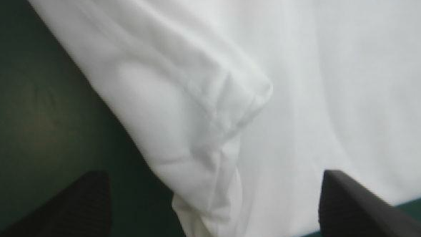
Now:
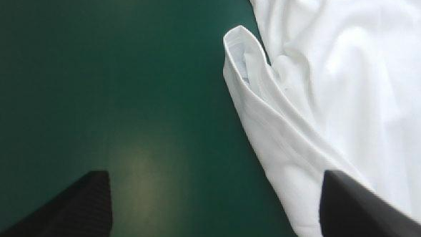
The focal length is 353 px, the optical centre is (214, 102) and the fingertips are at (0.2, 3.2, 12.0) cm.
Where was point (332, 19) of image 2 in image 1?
out of view
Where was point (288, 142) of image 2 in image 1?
[110, 14]
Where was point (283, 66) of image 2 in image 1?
out of view
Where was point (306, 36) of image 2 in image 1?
out of view
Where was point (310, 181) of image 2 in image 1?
[165, 84]
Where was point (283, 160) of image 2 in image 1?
[111, 54]
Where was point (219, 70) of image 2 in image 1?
out of view
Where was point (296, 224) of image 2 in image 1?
[155, 161]
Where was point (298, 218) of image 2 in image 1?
[157, 151]
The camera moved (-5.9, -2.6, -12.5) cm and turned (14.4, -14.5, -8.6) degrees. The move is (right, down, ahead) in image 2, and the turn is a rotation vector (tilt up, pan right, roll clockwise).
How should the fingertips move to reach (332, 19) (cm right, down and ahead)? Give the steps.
Match in image 1: out of view, so can't triangulate
Depth by eye: about 30.7 cm
Right of the camera = (x - centre x) * depth / focal length = (332 - 214) * 30.7 / 353 = 10.3 cm
Down from the camera = (y - centre y) * depth / focal length = (19 - 102) * 30.7 / 353 = -7.2 cm
From the fingertips = (right, down, depth) - fingertips = (10.3, -7.2, 30.7) - (0.2, 3.2, 12.0) = (10.1, -10.4, 18.7) cm
Would the fingertips close on that exact spot? no
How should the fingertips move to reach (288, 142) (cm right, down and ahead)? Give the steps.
Match in image 1: (110, 14)
Lens distortion: small
Corrected for the turn = (110, 14) rotated by (-14.4, 14.5, 8.6) degrees = (211, 99)
Parallax in x = 211 - 288 = -77 px
Pixels from centre = 211 - 214 = -3 px
Depth = (focal length * move right - pixels from centre * move ahead) / parallax = (353 * (-5.9) - (-3) * (-12.5)) / (-77) = (-2082.7 - 37.5) / (-77) = -2120.2 / (-77) = 27.5 cm
Right of the camera = (x - centre x) * depth / focal length = (288 - 214) * 27.5 / 353 = 5.8 cm
Down from the camera = (y - centre y) * depth / focal length = (142 - 102) * 27.5 / 353 = 3.1 cm
From the fingertips = (right, down, depth) - fingertips = (5.8, 3.1, 27.5) - (0.2, 3.2, 12.0) = (5.6, -0.1, 15.5) cm
Would the fingertips close on that exact spot? no
